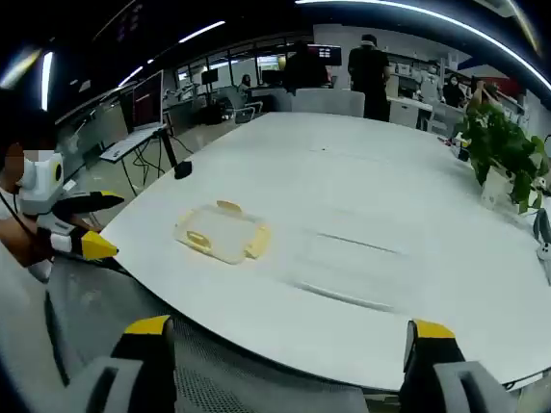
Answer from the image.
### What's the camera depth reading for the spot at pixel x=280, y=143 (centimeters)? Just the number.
68.2

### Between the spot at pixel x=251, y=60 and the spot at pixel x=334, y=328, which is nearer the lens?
spot at pixel x=334, y=328

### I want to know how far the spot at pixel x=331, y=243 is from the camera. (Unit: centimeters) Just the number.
31.5

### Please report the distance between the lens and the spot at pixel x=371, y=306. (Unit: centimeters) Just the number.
21.9

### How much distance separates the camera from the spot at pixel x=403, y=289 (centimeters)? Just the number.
22.8

